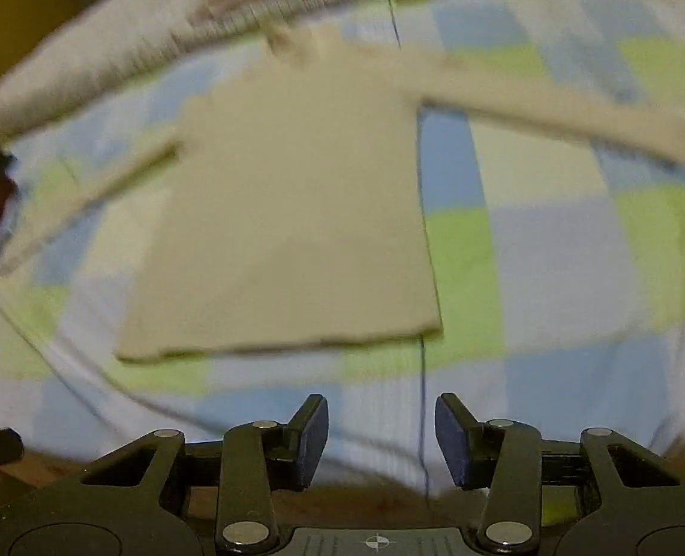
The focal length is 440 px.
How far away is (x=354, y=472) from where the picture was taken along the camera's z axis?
0.362 m

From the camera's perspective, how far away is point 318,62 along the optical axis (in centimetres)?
69.5

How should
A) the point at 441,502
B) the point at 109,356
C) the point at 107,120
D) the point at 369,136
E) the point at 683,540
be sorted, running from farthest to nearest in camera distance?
the point at 107,120
the point at 369,136
the point at 109,356
the point at 441,502
the point at 683,540

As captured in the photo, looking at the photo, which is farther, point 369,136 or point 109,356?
point 369,136

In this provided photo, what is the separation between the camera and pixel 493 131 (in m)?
0.523

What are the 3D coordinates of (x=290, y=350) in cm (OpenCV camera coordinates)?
(-5.2, 7.1, 44.0)

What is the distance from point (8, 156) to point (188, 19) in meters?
0.482

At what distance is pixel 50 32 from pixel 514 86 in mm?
2313

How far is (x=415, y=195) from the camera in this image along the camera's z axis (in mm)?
498

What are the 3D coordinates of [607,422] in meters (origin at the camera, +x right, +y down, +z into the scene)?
(0.219, 0.119, 0.316)

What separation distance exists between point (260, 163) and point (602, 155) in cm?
44.1

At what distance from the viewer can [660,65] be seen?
0.519 meters

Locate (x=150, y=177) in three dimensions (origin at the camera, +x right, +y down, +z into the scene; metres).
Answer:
(-0.309, -0.163, 0.672)

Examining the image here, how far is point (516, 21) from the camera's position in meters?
0.649

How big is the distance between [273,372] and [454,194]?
27.2cm

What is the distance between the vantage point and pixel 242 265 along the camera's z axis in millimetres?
511

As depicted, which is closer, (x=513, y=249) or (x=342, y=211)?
(x=513, y=249)

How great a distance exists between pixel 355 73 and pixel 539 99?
0.923ft

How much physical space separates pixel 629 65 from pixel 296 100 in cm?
52.1

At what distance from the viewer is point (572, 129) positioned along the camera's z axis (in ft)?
1.620

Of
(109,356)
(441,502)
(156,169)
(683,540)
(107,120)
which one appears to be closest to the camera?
(683,540)

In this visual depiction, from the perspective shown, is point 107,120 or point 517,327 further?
point 107,120

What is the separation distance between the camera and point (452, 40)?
2.147 feet
